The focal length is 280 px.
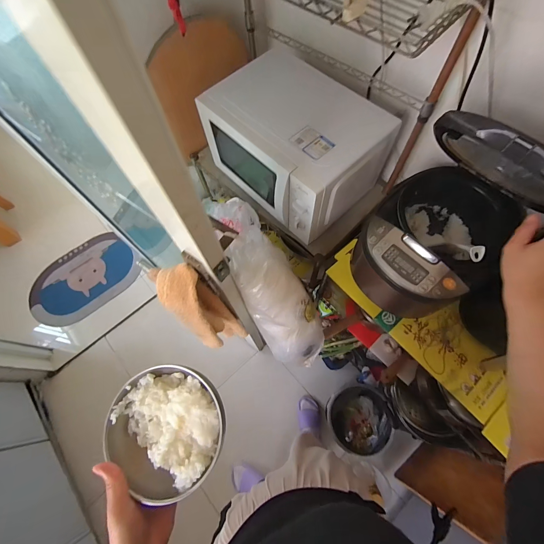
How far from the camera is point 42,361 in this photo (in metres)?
1.532

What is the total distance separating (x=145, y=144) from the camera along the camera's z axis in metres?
0.232

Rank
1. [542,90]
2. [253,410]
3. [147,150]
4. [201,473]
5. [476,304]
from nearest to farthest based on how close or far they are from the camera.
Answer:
1. [147,150]
2. [201,473]
3. [542,90]
4. [476,304]
5. [253,410]

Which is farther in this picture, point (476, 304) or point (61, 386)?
point (61, 386)

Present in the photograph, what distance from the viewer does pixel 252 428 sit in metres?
1.345

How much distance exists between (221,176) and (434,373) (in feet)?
2.797

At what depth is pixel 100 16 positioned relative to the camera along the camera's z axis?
163mm

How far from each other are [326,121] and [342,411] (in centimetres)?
103.3

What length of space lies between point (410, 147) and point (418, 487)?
1174 millimetres

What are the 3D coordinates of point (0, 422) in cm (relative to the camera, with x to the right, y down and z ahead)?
(-116.6, 64.7, 120.8)

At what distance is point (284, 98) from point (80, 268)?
1.625 metres

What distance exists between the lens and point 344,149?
25.02 inches

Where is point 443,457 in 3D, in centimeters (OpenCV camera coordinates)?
(63.7, 68.7, 104.5)

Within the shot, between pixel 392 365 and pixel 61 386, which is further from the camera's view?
pixel 61 386

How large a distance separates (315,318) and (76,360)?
1.488 meters

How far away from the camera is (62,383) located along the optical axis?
149.2 centimetres

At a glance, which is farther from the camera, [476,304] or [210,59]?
[210,59]

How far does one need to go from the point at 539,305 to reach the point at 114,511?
1.852 feet

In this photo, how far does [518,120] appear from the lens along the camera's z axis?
1.889ft

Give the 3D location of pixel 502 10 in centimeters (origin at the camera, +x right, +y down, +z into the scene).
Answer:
(40.8, -46.3, 49.9)

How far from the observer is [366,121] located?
0.655m

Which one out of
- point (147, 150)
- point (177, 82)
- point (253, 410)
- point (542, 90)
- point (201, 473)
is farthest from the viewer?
point (253, 410)

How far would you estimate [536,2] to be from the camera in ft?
1.526
